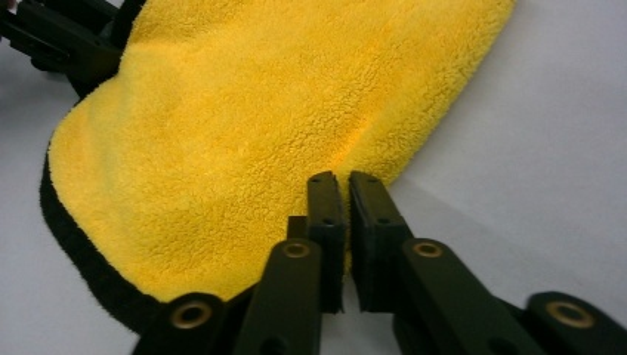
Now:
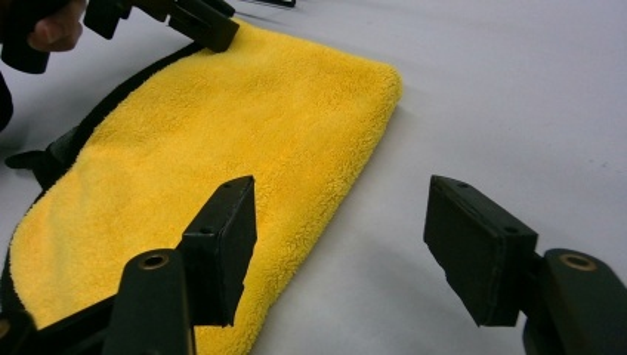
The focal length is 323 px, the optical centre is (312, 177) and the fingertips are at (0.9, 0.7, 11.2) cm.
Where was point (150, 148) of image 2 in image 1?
[200, 43]
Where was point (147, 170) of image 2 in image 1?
[198, 66]
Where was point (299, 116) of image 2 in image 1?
[390, 0]
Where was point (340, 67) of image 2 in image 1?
out of view
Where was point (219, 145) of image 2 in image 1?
[287, 36]
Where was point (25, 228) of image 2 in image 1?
[64, 132]
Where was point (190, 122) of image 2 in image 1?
[245, 9]
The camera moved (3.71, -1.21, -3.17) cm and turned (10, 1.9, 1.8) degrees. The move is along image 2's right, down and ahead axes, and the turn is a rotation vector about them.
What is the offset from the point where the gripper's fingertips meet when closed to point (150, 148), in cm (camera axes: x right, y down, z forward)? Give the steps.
Match in image 1: (200, 43)
Lens distortion: small
Corrected for the turn = (200, 43) rotated by (-10, -1.9, -1.8) degrees = (191, 108)
Parallax in x = 191 - 150 = 41 px
Pixels from centre = 191 - 312 = -121 px
Depth = (focal length * move right - pixels from centre * move ahead) / parallax = (323 * 3.71 - (-121) * (-3.17)) / 41 = (1198.33 - 383.57) / 41 = 814.76 / 41 = 19.9 cm
Right of the camera = (x - centre x) * depth / focal length = (150 - 312) * 19.9 / 323 = -10.0 cm
Down from the camera = (y - centre y) * depth / focal length = (148 - 177) * 19.9 / 323 = -1.8 cm
From the fingertips = (right, down, depth) - fingertips = (-10.0, -1.8, 19.9) - (0.9, 0.7, 11.2) = (-10.9, -2.5, 8.7) cm
Is that point where the fingertips would close? no
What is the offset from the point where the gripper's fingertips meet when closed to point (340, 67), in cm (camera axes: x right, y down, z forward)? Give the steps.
Match in image 1: out of view, so can't triangulate
Estimated depth ~ 18.7 cm
Right of the camera = (x - centre x) * depth / focal length = (340 - 312) * 18.7 / 323 = 1.6 cm
Down from the camera = (y - centre y) * depth / focal length = (67 - 177) * 18.7 / 323 = -6.4 cm
From the fingertips = (right, down, depth) - fingertips = (1.6, -6.4, 18.7) - (0.9, 0.7, 11.2) = (0.7, -7.1, 7.5) cm
Is that point where the fingertips would close? no
